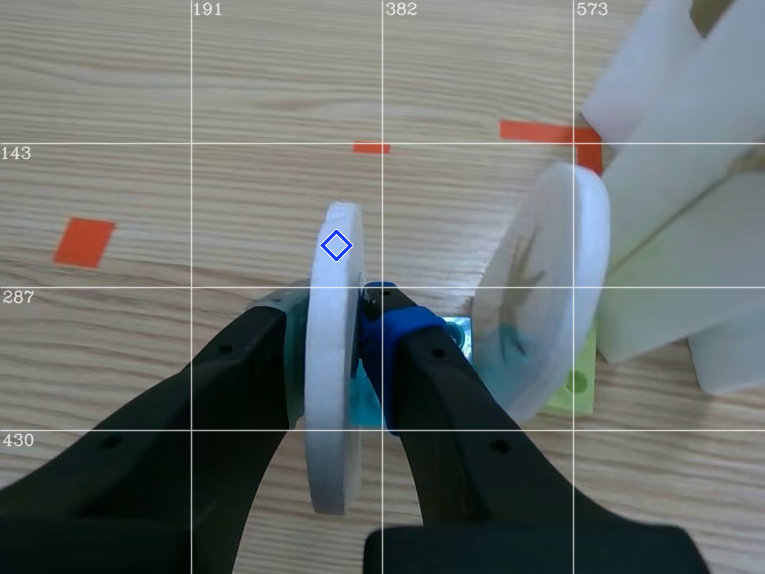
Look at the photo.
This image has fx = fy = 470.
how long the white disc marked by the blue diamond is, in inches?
Maybe 2.4 inches.

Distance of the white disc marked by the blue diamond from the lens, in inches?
Maybe 3.5 inches.

